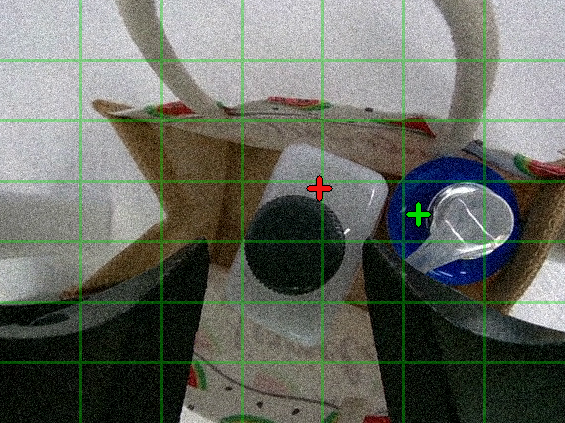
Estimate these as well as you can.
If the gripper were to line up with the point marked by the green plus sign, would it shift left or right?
I'm going with right.
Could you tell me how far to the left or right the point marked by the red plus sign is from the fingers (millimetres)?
About 14 millimetres right, I think.
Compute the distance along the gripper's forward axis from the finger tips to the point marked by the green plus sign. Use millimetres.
About 22 millimetres.
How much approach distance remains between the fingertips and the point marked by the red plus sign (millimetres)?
21 millimetres in the pointing direction.
